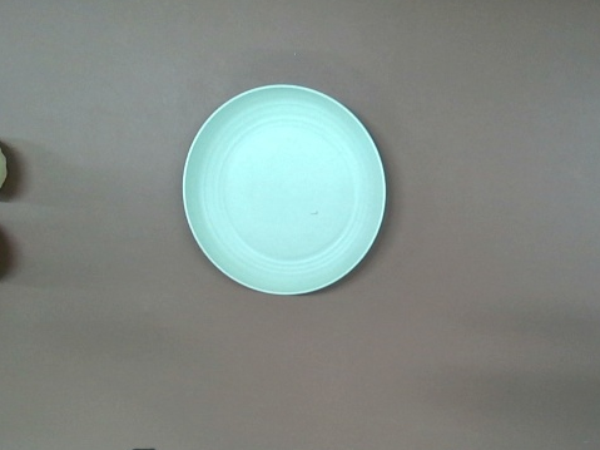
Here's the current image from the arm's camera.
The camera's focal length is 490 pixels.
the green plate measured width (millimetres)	227
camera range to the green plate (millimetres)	549
